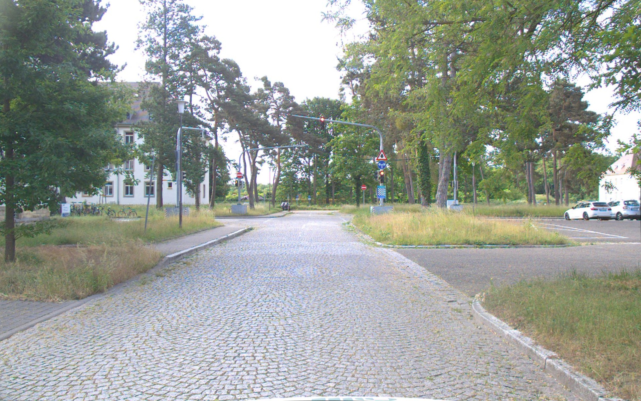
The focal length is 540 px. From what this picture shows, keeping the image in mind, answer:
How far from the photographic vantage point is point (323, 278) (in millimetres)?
10769

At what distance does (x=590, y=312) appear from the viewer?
6043 millimetres

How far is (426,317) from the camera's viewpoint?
7.29 m

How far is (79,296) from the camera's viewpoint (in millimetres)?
9171

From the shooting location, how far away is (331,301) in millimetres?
8382

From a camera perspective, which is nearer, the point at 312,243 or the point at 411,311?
the point at 411,311

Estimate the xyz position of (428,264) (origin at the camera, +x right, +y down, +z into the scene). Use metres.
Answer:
(2.55, 1.58, 13.35)

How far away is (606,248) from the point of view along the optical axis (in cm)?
1724

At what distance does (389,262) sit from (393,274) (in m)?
2.39

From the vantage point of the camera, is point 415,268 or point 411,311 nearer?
point 411,311

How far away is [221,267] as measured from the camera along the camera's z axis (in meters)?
12.6

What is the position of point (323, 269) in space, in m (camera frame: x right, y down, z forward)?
(-0.05, 1.53, 11.94)

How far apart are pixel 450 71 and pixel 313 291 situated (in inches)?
202

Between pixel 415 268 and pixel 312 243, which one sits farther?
pixel 312 243

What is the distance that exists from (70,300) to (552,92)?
8479 mm

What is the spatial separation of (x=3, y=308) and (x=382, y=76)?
7271 millimetres

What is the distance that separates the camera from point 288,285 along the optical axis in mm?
9686

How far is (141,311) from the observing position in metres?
7.82

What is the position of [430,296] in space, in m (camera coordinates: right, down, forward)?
(1.78, 1.61, 9.18)

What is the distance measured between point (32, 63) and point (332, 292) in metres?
7.49

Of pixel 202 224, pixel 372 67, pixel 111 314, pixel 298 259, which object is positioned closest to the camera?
pixel 111 314

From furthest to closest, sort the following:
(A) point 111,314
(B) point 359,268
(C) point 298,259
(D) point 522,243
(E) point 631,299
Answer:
1. (D) point 522,243
2. (C) point 298,259
3. (B) point 359,268
4. (A) point 111,314
5. (E) point 631,299

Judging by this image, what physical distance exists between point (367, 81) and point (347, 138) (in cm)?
5623
